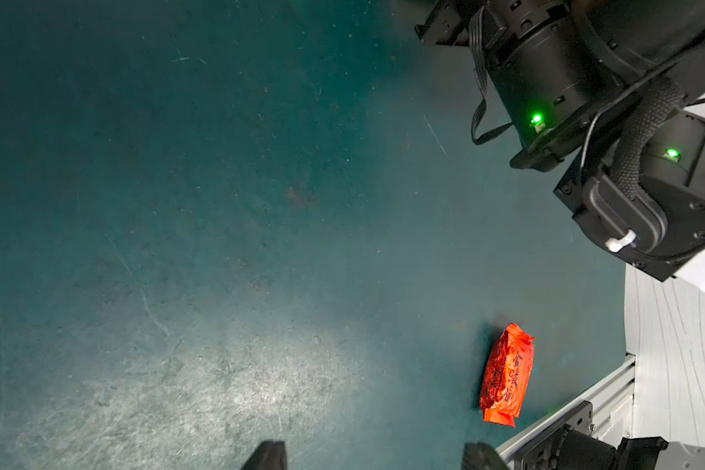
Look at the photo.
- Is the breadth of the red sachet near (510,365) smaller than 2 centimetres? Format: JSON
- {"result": false}
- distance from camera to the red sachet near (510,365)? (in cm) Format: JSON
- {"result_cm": 37.8}
